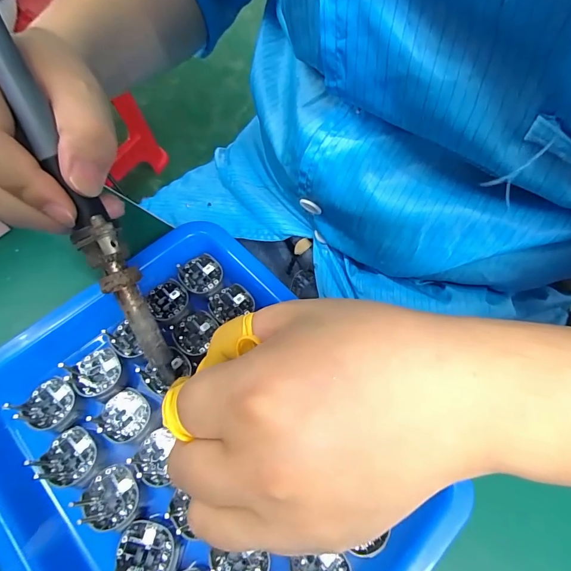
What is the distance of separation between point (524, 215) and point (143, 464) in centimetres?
25.5

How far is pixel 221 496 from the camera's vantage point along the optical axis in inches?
4.69

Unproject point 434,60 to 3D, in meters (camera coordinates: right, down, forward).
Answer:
(0.066, -0.099, 0.159)

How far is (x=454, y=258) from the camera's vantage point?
0.782 feet

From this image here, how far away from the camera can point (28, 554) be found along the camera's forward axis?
6.38 inches

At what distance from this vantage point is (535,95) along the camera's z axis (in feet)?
0.493

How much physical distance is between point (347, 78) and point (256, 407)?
17.0 centimetres

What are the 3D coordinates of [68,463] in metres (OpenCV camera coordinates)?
(-0.109, 0.090, 0.185)

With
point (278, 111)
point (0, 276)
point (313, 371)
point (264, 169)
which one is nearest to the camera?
point (313, 371)

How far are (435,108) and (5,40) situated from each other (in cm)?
19.6

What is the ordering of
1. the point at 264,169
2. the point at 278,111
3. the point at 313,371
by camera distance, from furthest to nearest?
the point at 264,169 > the point at 278,111 > the point at 313,371

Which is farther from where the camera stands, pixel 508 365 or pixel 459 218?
pixel 459 218

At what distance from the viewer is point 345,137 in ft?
0.779

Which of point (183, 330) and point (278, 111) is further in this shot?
point (278, 111)

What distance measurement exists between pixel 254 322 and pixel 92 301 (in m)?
0.110

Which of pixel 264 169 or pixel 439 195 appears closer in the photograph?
pixel 439 195

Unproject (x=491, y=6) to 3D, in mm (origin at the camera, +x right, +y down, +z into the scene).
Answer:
(74, -100, 128)

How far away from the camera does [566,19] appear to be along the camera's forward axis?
0.375 ft

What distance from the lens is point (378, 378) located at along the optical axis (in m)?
0.114

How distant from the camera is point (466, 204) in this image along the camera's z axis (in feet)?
0.730

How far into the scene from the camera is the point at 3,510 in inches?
6.58

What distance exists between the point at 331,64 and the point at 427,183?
93 millimetres

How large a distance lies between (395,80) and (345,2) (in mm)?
39
